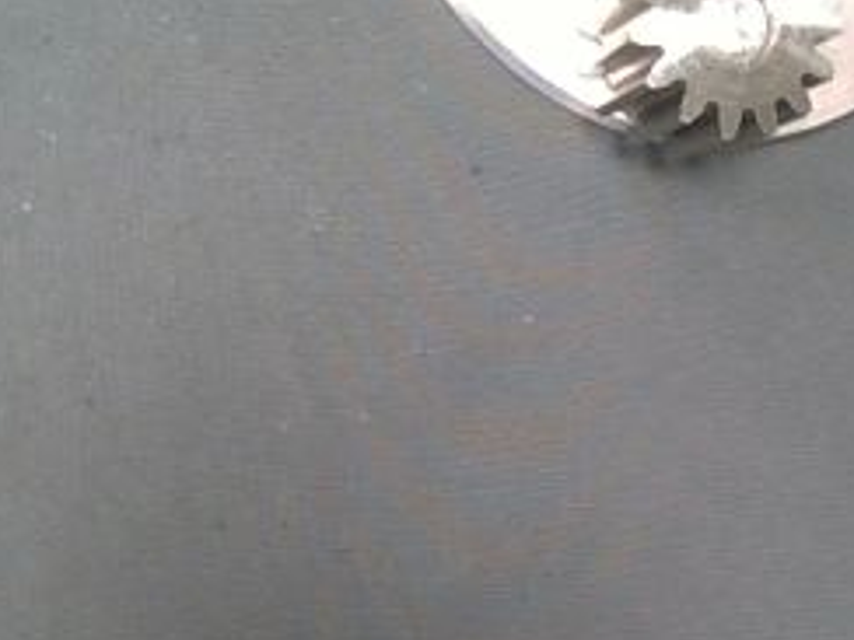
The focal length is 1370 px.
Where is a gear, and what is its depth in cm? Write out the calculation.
Position in the image: (719, 22)
Edge pixels: (609, 18), (836, 30)
Span in pixels = sqrt((836 - 609)^2 + (30 - 18)^2) = 227 px
True span ≈ 4.2 cm
Distance = focal length * true span / span in pixels = 1370 * 4.2 / 227 = 25.3 cm
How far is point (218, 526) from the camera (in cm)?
24.9
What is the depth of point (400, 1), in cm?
25.4
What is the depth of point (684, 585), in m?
0.282
